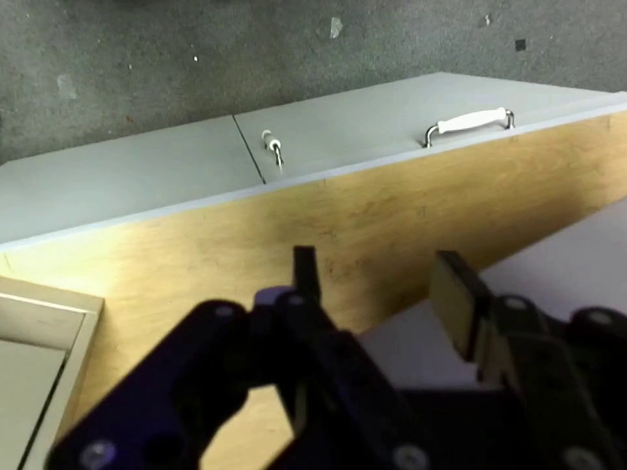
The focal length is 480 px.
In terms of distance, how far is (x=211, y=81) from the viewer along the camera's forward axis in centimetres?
129.6

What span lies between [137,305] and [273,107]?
899mm

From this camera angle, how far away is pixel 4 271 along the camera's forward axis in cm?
51.5

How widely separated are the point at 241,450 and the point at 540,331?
71.1 centimetres

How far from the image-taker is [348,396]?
0.275ft

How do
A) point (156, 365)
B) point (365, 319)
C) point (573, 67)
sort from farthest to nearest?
1. point (573, 67)
2. point (365, 319)
3. point (156, 365)

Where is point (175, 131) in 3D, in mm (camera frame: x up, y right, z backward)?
(261, -348, -1185)

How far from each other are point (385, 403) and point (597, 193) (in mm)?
703

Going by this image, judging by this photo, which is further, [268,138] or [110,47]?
[110,47]

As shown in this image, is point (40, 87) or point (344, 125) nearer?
point (344, 125)

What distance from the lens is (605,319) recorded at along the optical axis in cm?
12.2

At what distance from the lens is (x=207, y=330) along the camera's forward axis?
0.356 ft

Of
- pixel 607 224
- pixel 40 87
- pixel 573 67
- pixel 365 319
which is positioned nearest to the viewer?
pixel 607 224

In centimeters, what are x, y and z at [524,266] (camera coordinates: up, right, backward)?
(-2.4, 15.8, -37.5)

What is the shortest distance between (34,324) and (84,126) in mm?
917

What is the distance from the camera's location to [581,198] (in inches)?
26.50

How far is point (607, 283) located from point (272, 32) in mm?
1164

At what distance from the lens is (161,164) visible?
83.9 cm

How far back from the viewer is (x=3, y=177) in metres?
0.96

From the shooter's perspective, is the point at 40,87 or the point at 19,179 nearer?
the point at 19,179

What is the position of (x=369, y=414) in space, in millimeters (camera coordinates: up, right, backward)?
(-29, 9, -77)

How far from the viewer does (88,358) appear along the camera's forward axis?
20.35 inches

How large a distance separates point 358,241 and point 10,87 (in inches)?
41.75
